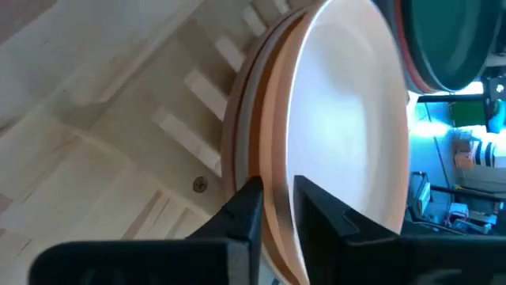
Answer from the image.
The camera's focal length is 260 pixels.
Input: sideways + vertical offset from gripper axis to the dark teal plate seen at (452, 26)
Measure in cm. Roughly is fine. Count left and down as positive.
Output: (-19, -8)
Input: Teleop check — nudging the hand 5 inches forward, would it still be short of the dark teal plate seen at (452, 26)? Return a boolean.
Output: True
